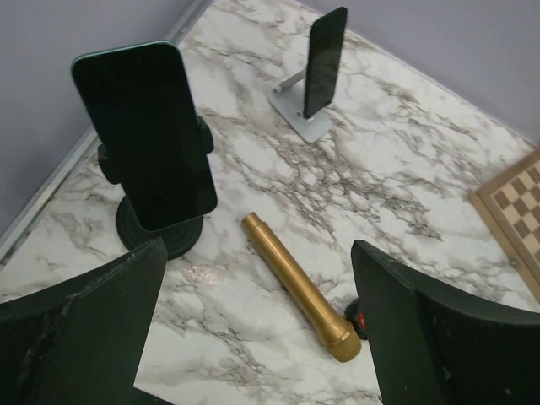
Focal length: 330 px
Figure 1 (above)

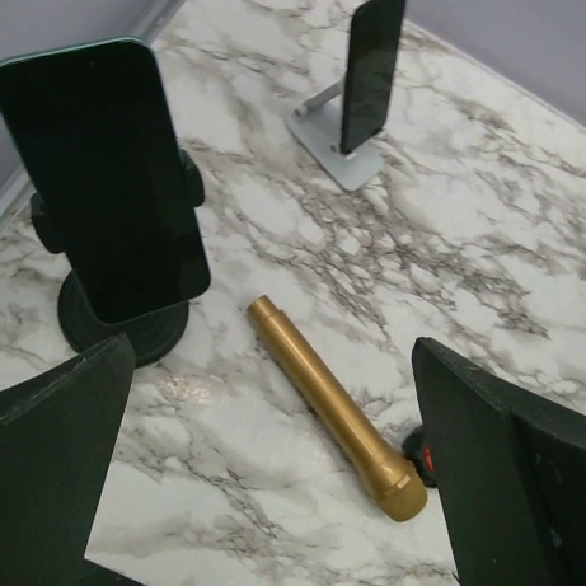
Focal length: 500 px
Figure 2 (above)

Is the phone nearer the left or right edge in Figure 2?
left
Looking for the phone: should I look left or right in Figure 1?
left
